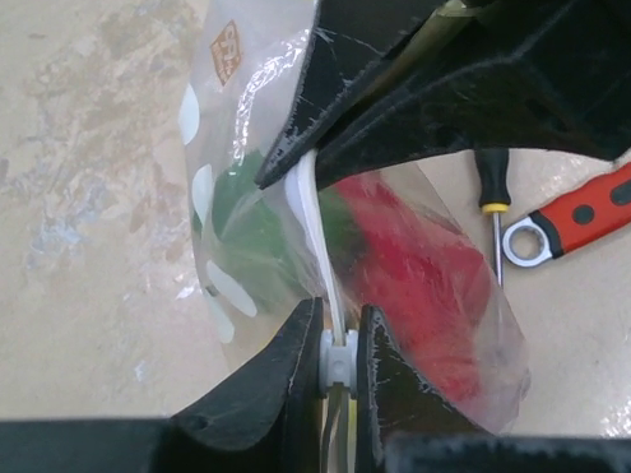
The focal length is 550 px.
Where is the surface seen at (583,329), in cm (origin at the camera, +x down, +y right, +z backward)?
(5.9, 17.1, -33.6)

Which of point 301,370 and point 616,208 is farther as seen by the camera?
point 616,208

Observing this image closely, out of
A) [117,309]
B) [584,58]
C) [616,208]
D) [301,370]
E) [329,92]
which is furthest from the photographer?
[117,309]

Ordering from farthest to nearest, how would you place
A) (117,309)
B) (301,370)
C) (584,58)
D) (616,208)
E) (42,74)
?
1. (42,74)
2. (117,309)
3. (616,208)
4. (301,370)
5. (584,58)

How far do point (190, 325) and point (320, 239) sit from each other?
262mm

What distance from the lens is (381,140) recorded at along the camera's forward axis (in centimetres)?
12.3

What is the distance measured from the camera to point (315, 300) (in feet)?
0.472

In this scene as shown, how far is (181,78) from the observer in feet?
1.397

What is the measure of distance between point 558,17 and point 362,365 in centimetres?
6.5

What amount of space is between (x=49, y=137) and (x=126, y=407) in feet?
0.695

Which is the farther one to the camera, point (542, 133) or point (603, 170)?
point (603, 170)

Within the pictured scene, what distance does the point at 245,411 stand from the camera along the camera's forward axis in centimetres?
7.8

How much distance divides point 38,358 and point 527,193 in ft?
1.163

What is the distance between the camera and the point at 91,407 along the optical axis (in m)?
0.388

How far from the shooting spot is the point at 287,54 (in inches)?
6.89

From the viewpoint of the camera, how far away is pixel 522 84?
0.079 m

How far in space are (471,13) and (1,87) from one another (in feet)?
1.521

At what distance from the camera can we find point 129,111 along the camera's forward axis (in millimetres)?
429

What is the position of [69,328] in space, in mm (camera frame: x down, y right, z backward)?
(63, -170, -402)

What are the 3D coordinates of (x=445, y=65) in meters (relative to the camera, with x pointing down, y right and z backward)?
(-0.030, 0.023, -0.094)

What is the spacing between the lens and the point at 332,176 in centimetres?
14.4

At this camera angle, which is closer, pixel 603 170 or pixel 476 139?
pixel 476 139

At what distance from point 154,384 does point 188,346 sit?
3.3cm
